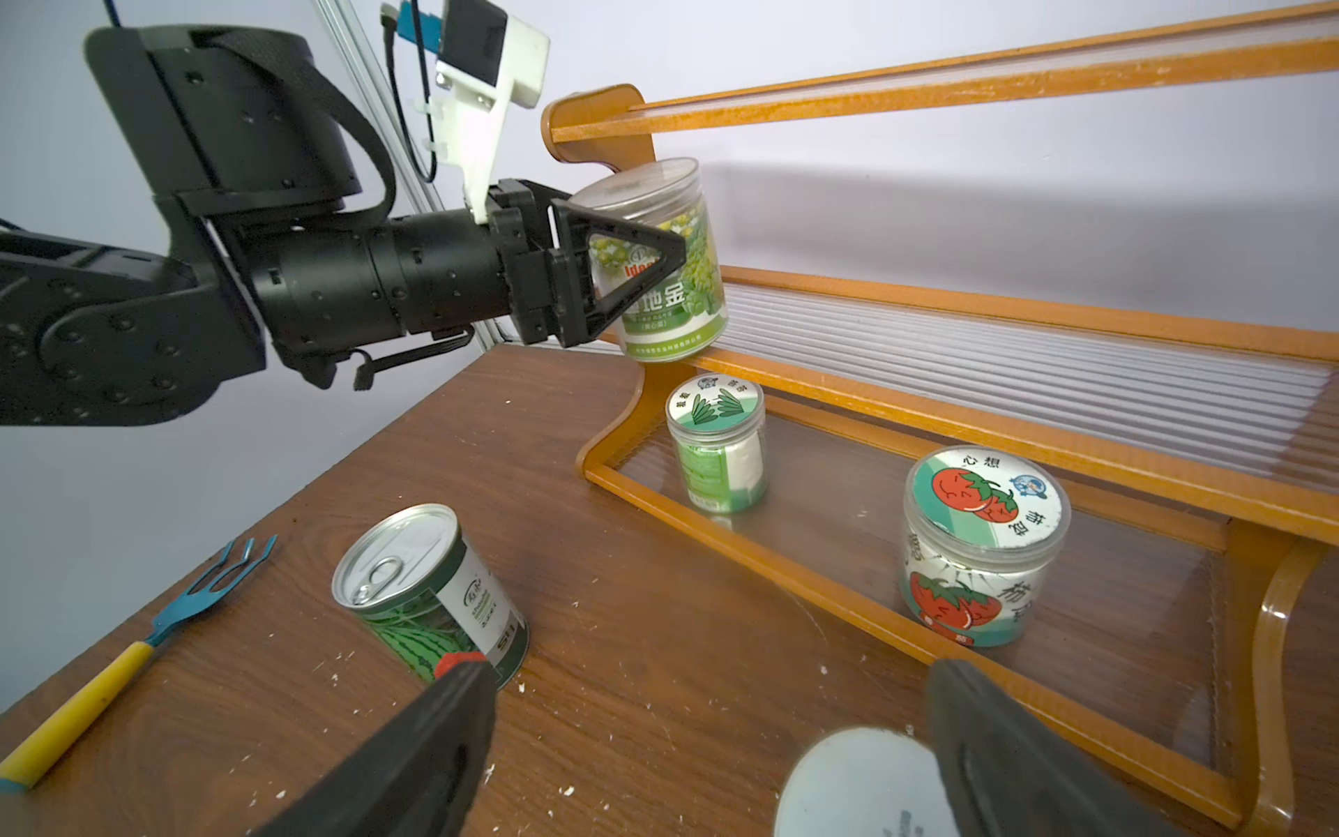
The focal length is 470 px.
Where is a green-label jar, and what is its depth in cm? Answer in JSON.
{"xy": [692, 304], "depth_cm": 30.5}
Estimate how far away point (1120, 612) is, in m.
0.30
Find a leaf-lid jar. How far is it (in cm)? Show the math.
Location: (715, 448)
Opposite edges: (675, 444), (764, 443)
Size in the image = sqrt((764 - 675)^2 + (444 - 443)^2) = 89 px
True size: about 7.3 cm
Distance from the camera = focal length * true size / size in the image = 470 * 7.3 / 89 = 38.6 cm
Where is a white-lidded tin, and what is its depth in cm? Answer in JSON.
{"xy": [855, 783], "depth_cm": 18.7}
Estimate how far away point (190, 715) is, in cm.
37.8
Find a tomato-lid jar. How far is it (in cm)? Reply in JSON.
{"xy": [978, 552], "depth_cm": 25.2}
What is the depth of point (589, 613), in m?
0.39
